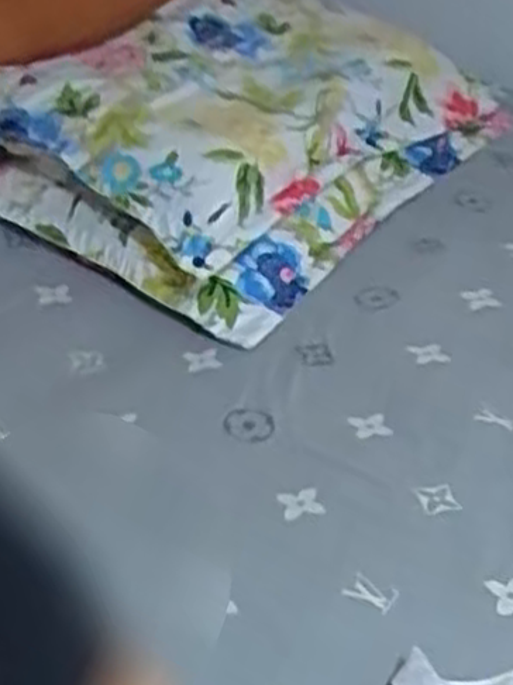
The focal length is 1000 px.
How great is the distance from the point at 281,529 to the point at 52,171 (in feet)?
2.071

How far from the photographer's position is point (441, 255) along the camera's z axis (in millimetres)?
1362

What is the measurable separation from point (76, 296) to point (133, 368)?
0.153 metres

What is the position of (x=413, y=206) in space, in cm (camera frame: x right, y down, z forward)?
(22.8, -19.5, 147.1)

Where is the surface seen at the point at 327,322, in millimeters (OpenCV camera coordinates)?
(88, -24, 1240)

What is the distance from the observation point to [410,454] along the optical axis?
1007 millimetres

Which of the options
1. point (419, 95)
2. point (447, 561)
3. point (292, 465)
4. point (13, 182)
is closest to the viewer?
point (447, 561)

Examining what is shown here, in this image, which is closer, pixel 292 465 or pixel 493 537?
pixel 493 537

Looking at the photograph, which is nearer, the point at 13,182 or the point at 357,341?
the point at 357,341

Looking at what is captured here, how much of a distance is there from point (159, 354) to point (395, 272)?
1.129 feet

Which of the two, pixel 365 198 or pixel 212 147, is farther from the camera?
pixel 365 198

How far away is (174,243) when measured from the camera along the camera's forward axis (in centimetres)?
119.0

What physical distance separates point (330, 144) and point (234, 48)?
234 mm

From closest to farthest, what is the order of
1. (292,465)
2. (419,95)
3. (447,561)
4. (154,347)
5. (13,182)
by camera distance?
(447,561) → (292,465) → (154,347) → (13,182) → (419,95)

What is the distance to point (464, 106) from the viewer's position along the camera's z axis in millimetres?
1720

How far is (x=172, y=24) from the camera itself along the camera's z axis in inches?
65.49

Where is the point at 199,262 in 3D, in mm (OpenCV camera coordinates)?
(-63, -88, 1173)

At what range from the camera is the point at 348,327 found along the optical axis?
1228mm

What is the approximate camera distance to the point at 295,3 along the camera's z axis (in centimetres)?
177.4

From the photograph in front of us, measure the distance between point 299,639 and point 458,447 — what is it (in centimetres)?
29.8

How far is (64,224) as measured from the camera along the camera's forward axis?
51.85 inches

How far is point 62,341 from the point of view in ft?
3.950

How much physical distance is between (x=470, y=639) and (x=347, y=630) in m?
0.102
